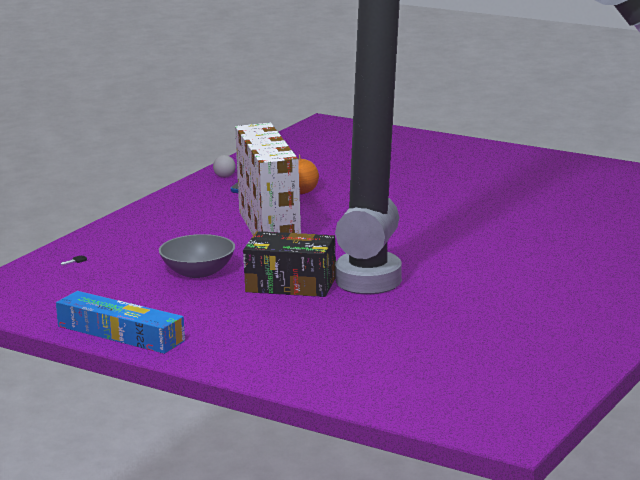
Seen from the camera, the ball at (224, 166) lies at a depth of 2.87 metres.
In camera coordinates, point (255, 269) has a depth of 2.39 metres.
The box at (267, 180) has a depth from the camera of 2.50 metres.
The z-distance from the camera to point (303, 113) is 5.97 metres.
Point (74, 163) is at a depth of 5.51 metres.
